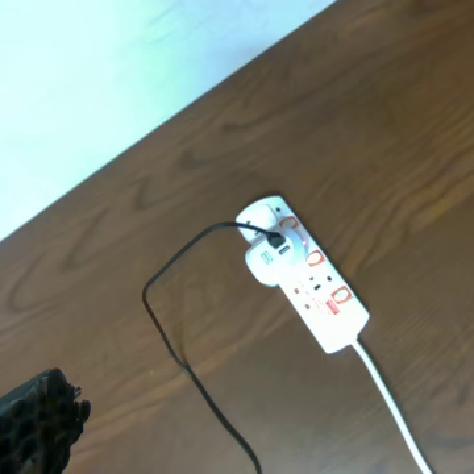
* **jaw tip to the white socket strip @ (317, 290) distance:** 16.1 inches
